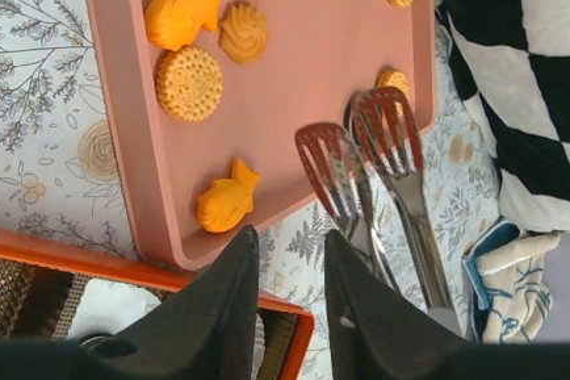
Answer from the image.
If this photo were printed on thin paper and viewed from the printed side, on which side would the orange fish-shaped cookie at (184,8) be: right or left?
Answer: left
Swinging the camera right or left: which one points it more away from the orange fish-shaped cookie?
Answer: right
